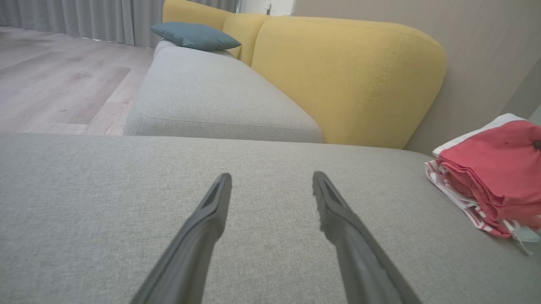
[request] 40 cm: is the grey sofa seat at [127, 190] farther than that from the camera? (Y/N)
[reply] N
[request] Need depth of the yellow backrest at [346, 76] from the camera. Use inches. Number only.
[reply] 25.3
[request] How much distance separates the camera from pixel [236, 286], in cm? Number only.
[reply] 15.6
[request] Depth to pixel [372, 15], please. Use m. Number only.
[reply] 0.926
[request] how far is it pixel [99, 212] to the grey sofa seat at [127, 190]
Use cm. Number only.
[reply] 3.4
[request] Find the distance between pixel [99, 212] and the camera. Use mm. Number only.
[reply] 181
